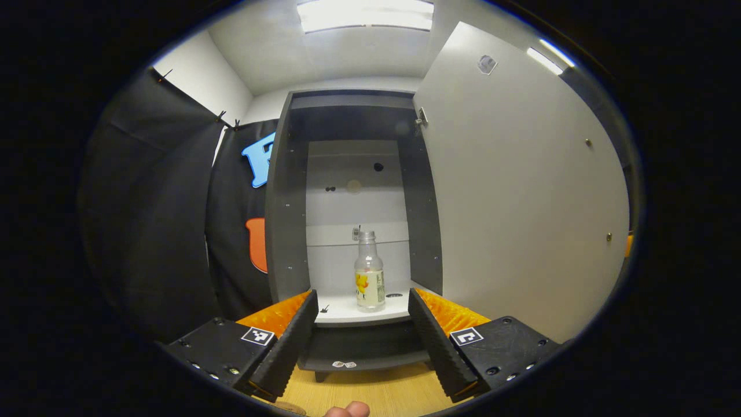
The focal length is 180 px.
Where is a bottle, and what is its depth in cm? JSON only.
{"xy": [369, 264], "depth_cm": 34.3}
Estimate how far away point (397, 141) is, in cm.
66.7
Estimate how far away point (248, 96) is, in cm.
131.7
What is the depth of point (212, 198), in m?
0.719
